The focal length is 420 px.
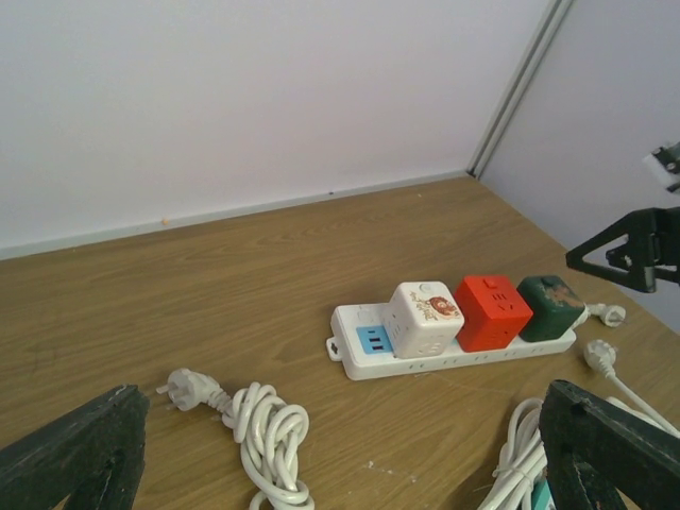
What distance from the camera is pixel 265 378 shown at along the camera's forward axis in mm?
402

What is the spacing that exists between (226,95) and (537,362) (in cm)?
48.8

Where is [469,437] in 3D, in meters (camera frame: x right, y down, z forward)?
(0.128, 0.174, 0.407)

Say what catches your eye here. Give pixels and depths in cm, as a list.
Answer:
- plug (186, 388): 34.6 cm

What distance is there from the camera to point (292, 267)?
525mm

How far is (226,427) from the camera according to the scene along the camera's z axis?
358 millimetres

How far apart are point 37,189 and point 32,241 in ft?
0.221

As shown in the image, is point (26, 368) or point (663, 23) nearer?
point (26, 368)

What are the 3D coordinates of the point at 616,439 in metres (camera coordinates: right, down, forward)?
(0.046, 0.030, 0.069)

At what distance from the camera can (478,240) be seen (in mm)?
677

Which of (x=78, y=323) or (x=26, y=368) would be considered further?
(x=78, y=323)

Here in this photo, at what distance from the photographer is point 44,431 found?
0.230 feet

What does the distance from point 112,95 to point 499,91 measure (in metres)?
0.660

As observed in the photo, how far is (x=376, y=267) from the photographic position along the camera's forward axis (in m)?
0.564

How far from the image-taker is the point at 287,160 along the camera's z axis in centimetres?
60.2

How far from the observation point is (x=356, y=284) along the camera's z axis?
0.531 metres

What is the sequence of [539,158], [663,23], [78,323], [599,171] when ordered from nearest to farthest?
[78,323], [663,23], [599,171], [539,158]

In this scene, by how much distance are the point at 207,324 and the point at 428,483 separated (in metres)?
0.260
